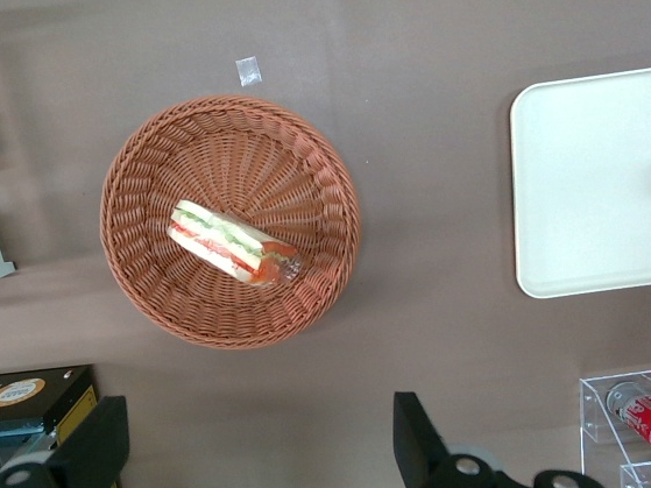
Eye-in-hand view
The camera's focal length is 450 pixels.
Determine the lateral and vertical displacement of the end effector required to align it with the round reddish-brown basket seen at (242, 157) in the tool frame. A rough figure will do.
4 centimetres to the left, then 8 centimetres up.
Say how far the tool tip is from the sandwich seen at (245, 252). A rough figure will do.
30 centimetres.
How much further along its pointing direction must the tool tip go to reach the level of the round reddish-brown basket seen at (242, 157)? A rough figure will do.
39 centimetres.
